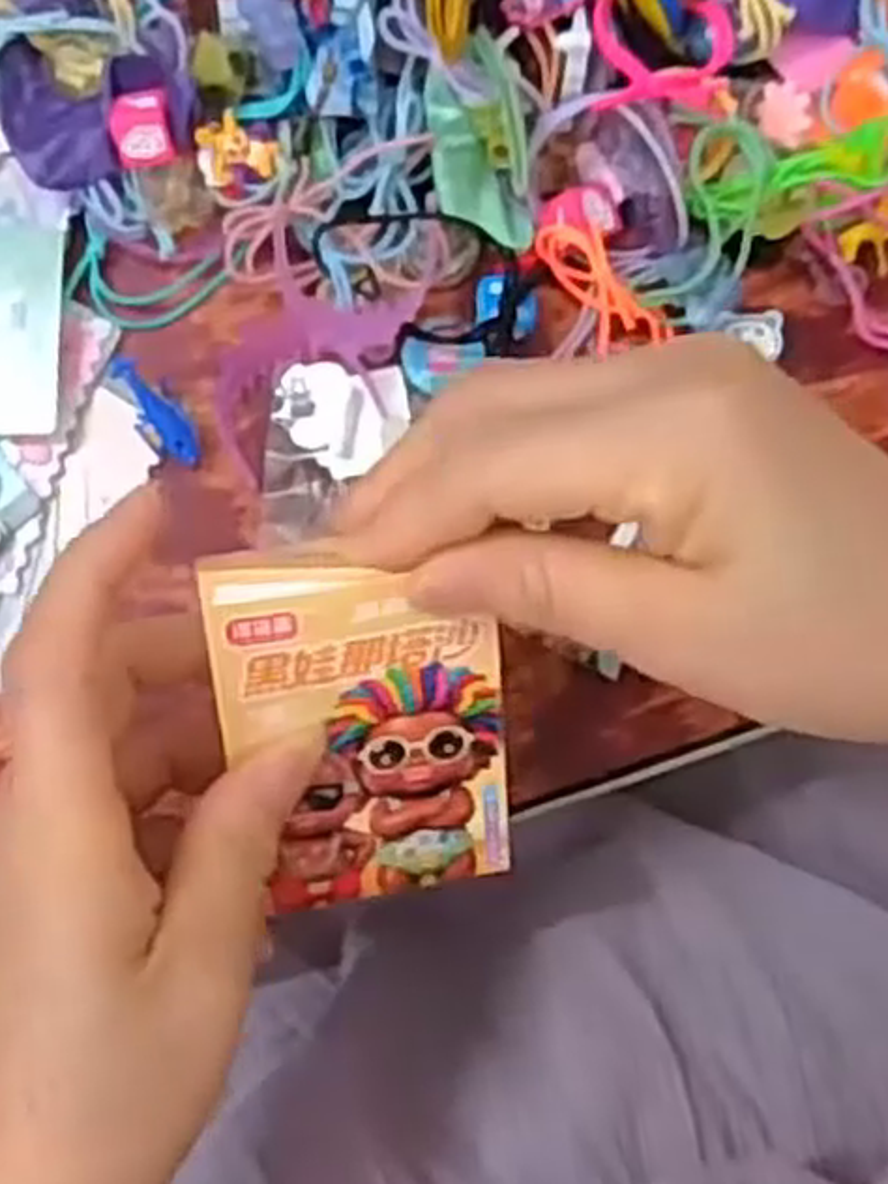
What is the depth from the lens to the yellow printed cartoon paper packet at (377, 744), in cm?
31.9
